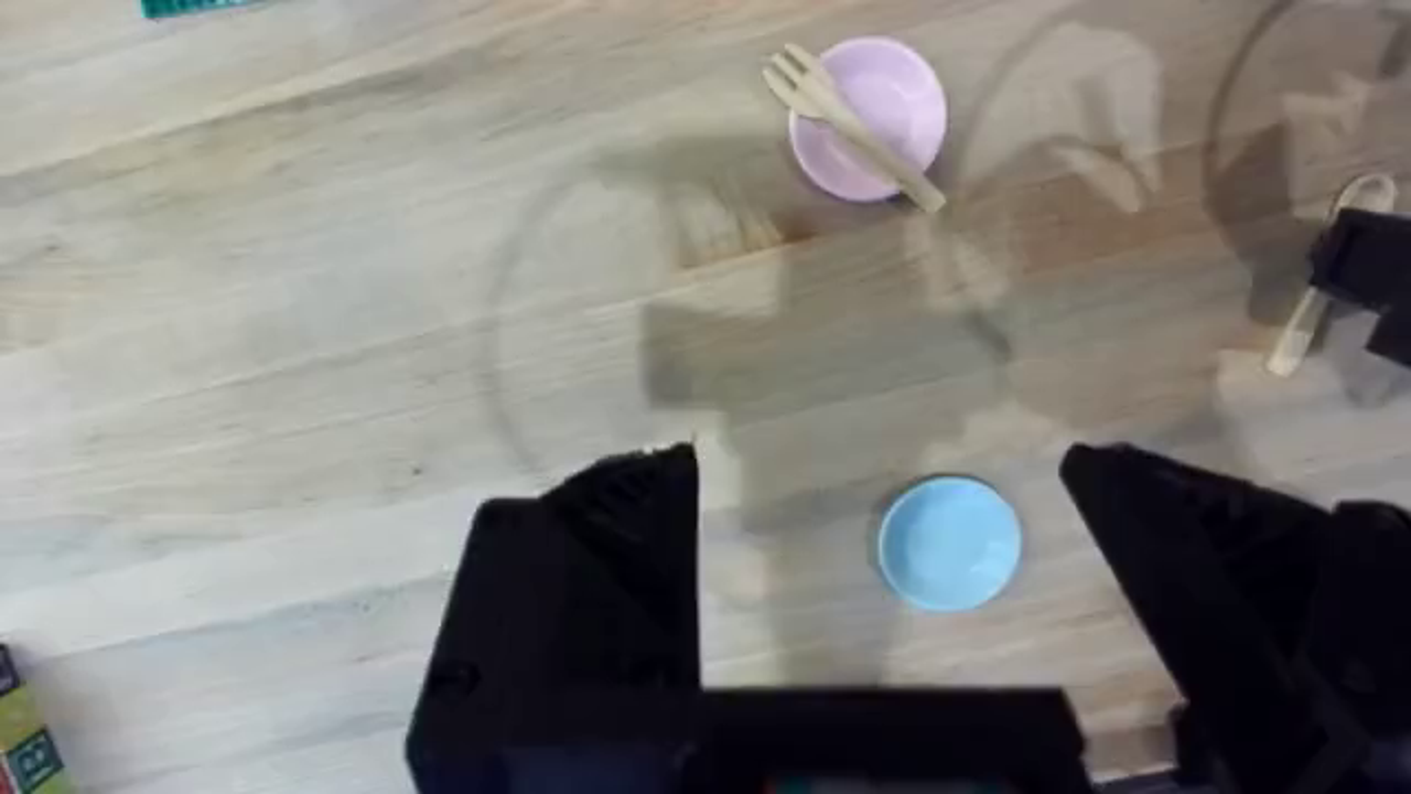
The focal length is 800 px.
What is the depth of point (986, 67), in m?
0.411
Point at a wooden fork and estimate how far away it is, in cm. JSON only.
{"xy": [856, 129], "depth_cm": 41.2}
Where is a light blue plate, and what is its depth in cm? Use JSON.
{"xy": [951, 541], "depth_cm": 45.6}
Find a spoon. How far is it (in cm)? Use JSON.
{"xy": [1297, 334], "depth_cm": 43.2}
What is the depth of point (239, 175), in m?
0.434
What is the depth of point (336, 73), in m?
0.423
